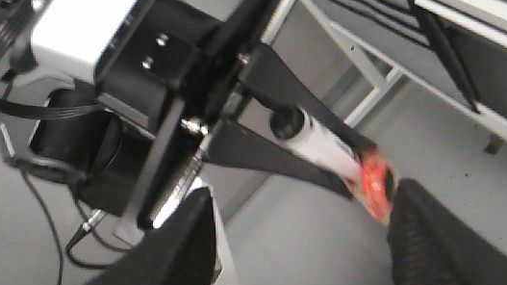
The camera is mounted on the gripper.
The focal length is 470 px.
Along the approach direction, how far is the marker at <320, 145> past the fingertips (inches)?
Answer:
About 2.8in along the axis.
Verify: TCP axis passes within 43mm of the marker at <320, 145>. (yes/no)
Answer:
Yes
